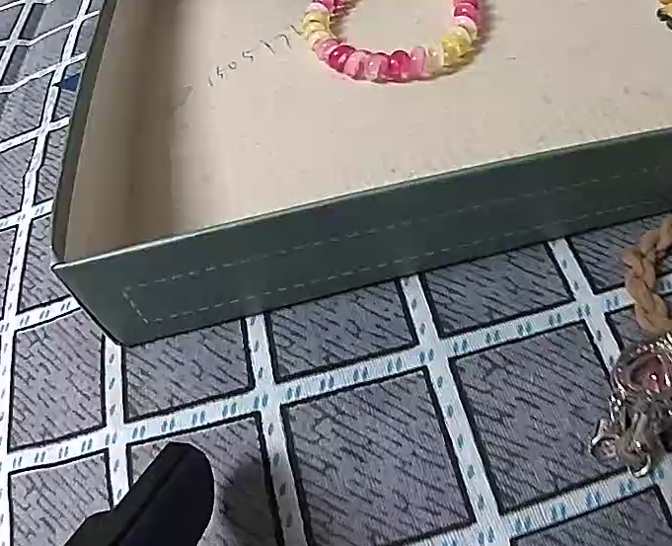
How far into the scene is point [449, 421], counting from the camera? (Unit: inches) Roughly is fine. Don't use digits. Five inches.
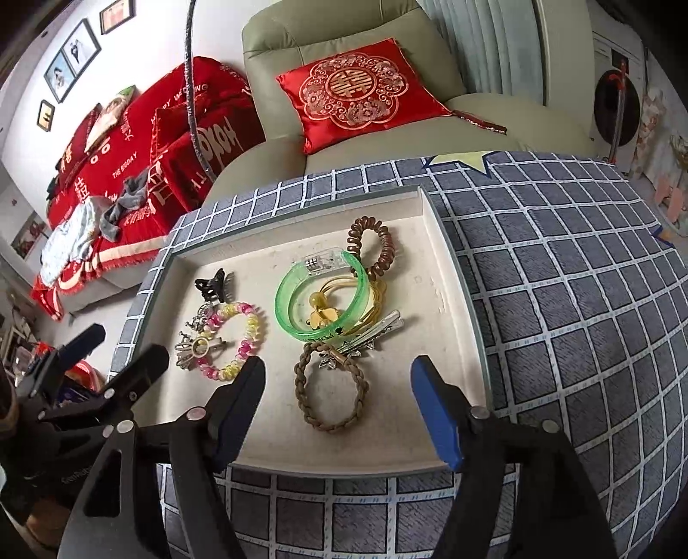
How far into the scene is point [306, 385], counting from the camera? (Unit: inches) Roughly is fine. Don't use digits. Seven inches.
